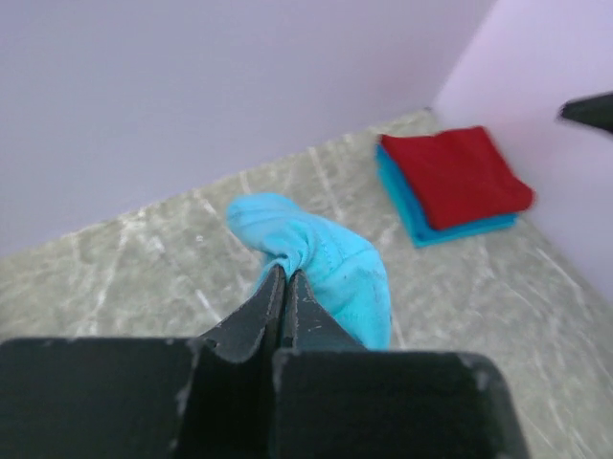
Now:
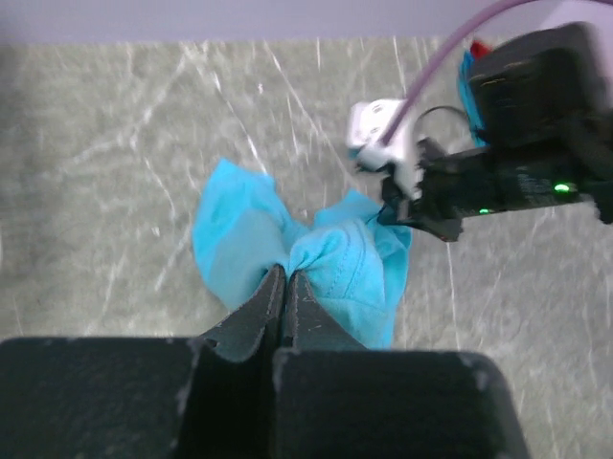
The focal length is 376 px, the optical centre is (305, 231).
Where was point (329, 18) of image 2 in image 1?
[248, 154]
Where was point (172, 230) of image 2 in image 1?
hidden
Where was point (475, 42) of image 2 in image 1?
[382, 135]
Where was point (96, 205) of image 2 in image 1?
hidden
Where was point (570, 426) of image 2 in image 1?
out of view
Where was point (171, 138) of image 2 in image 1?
[127, 314]
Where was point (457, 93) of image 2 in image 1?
[379, 182]
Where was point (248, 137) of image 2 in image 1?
[197, 290]
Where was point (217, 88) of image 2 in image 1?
[161, 251]
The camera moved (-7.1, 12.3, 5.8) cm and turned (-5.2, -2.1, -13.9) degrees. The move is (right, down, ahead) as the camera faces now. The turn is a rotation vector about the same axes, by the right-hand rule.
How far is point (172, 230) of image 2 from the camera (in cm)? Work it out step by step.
Same point in image 1: hidden, so can't triangulate
Estimated depth ≈ 42.1 cm
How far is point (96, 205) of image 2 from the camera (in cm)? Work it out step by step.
Same point in image 1: hidden, so can't triangulate
Estimated depth ≈ 40.7 cm
